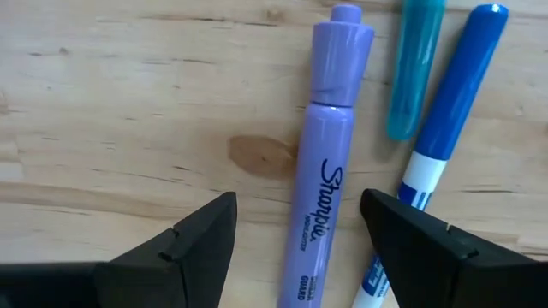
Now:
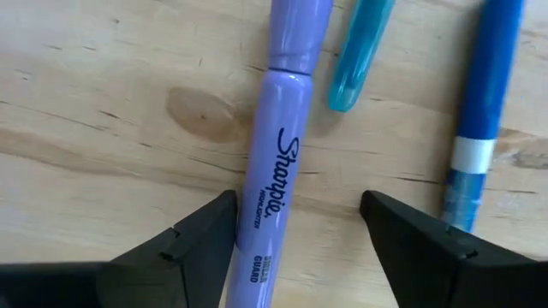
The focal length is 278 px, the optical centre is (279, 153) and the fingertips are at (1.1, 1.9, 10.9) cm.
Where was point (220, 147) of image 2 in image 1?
[283, 184]
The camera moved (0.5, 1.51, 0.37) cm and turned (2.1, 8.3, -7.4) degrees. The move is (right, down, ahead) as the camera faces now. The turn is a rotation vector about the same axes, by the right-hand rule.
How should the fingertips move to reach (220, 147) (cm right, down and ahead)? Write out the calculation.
Match in image 1: (283, 184)
Lens distortion: small
Corrected for the turn = (283, 184) rotated by (-2.1, -8.3, 7.4) degrees = (238, 192)
Shift in y = 192 - 147 = 45 px
Pixels from centre = 192 - 153 = 39 px
Depth = (focal length * move down - pixels from centre * move ahead) / shift = (278 * 1.51 - 39 * 0.37) / 45 = (419.78 - 14.43) / 45 = 405.35 / 45 = 9.0 cm
Right of the camera = (x - centre x) * depth / focal length = (220 - 279) * 9.0 / 278 = -1.9 cm
Down from the camera = (y - centre y) * depth / focal length = (147 - 153) * 9.0 / 278 = -0.2 cm
From the fingertips = (right, down, depth) - fingertips = (-1.9, -0.2, 9.0) - (1.1, 1.9, 10.9) = (-3.0, -2.1, -1.9) cm
If I closed now, would that point be between the fingertips? no
